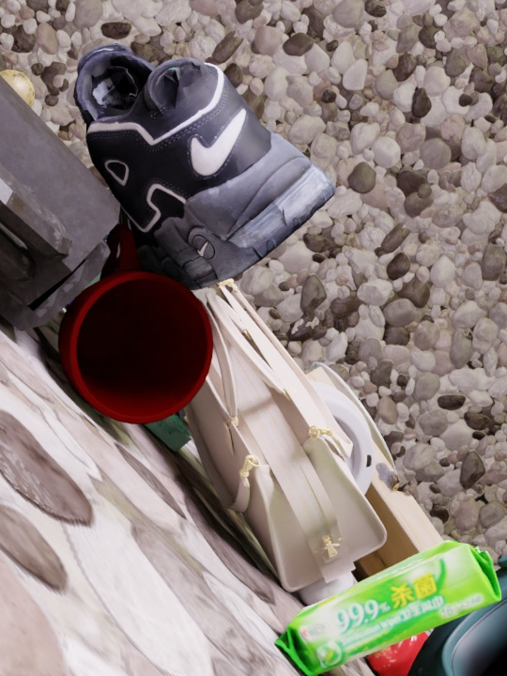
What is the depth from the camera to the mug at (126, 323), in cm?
52.4
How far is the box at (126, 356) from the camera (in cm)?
69.7
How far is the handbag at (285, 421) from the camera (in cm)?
58.4
